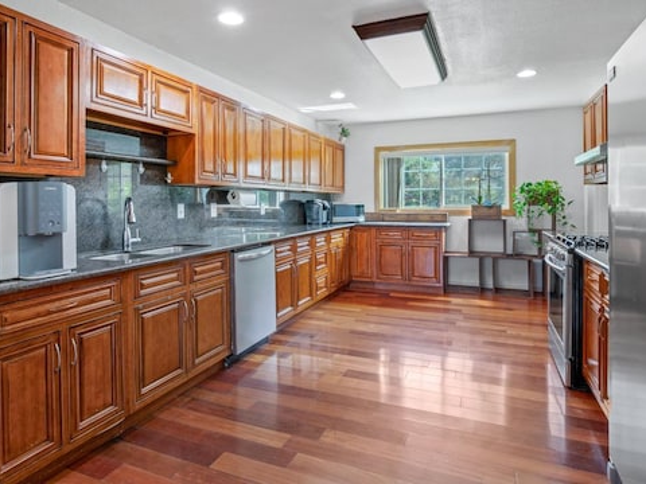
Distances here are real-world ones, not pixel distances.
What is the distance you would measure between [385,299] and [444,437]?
10.5 ft

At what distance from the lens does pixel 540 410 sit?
2.48 m

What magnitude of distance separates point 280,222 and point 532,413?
3.55m

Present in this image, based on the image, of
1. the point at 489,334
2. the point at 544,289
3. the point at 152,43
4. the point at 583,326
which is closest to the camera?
the point at 583,326

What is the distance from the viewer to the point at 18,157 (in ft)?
6.67

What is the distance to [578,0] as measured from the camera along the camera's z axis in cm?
263

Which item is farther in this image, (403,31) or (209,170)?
(209,170)

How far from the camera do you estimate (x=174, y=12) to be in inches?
108

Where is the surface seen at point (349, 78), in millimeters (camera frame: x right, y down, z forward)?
(249, -1546, 4171)

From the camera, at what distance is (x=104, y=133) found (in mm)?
2864

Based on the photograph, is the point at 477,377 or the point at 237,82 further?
the point at 237,82

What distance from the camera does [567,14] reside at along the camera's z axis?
2815mm

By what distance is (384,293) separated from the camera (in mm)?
5691

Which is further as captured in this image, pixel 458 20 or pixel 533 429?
pixel 458 20

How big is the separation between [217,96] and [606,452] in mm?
3386

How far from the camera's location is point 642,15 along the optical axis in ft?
9.28

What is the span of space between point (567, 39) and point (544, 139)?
2608 millimetres

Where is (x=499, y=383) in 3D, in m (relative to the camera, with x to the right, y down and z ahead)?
(1.14, 0.91, 2.85)

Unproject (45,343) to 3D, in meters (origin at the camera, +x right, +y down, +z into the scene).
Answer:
(-1.14, 0.42, 1.80)

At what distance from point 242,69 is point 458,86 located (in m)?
2.16

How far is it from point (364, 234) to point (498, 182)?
193cm

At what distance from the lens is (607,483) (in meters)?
1.83

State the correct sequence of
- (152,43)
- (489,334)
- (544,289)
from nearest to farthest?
(152,43) → (489,334) → (544,289)
